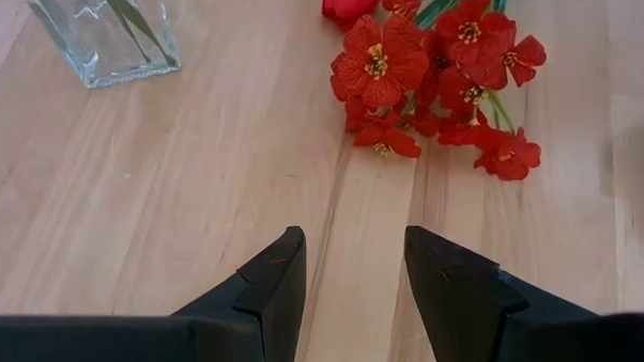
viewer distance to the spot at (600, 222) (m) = 0.23
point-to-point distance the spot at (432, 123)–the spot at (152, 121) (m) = 0.16
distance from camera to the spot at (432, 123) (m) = 0.21
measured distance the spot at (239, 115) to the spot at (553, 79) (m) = 0.23
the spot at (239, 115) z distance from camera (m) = 0.20
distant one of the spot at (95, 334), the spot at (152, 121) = spot at (152, 121)
